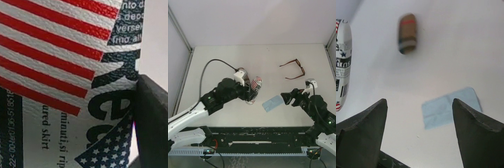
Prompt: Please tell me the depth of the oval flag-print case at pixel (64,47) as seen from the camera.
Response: 12.5 cm.

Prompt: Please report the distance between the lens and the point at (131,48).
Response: 13.1 cm.

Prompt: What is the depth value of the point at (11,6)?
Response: 12.0 cm.

